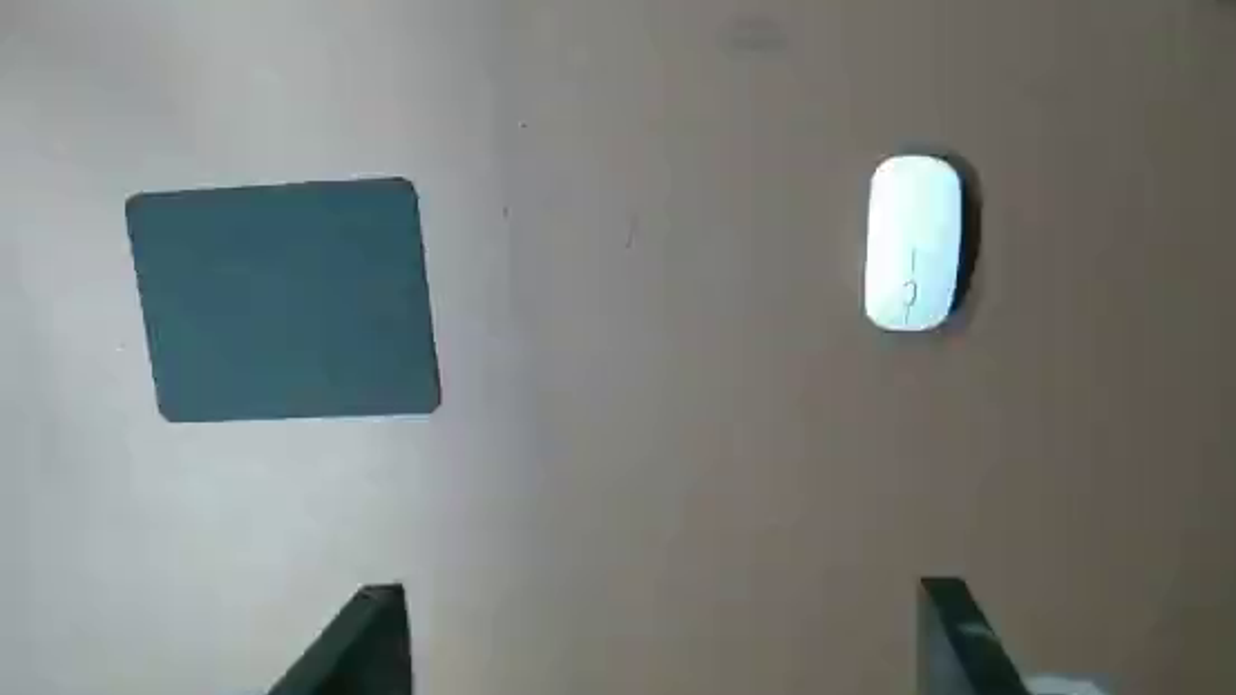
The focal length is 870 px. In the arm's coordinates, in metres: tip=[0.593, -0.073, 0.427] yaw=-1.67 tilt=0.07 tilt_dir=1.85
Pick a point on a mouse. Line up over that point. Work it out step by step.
Mouse: at (915, 242)
Spot straight below the gripper: (750, 275)
Offset right in the picture: about 0.104 m
Offset up in the picture: about 0.024 m
Picture right, in the arm's axes = (cos(yaw), sin(yaw)) = (cos(-1.67), sin(-1.67)) = (-0.099, -0.995)
Picture up, in the arm's axes = (-sin(yaw), cos(yaw)) = (0.995, -0.099)
Move = offset right * picture right + offset up * picture up = 0.104 * (-0.099, -0.995) + 0.024 * (0.995, -0.099) = (0.014, -0.106) m
Target = tip + move = (0.593, -0.073) + (0.014, -0.106) = (0.607, -0.179) m
Distance to move = sqrt(0.014^2 + (-0.106)^2) = 0.107 m
Already lined up (within 0.02 m)? 0.107 >= 0.02, so no
